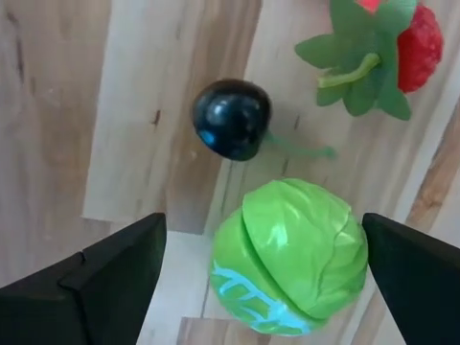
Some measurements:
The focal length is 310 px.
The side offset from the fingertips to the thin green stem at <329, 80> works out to 0.5 in right.
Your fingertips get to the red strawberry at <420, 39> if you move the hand 1.4 in right, 2.4 in up and 0.3 in back.
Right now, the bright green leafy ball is 1.0 in from the gripper tips.
